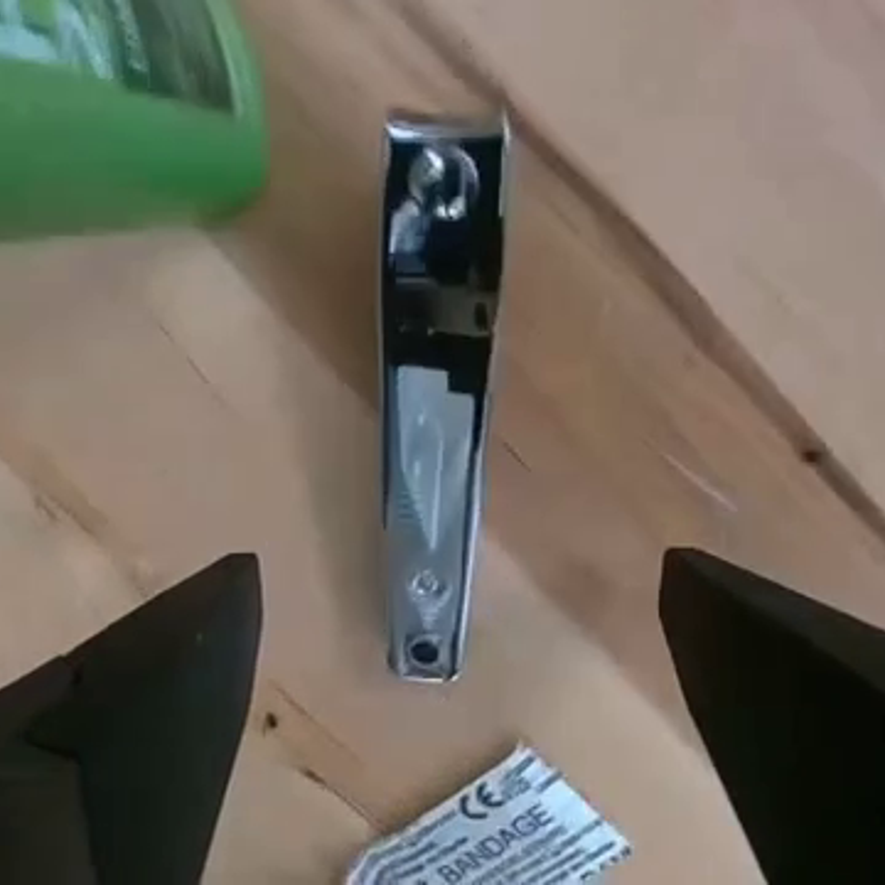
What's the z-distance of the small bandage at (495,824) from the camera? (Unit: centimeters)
13.6 cm
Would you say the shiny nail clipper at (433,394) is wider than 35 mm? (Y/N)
N
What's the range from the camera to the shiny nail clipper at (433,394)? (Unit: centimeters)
10.5 cm
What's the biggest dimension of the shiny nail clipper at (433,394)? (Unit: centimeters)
8.1 cm
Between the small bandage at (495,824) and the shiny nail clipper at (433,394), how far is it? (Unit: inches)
3.1 in
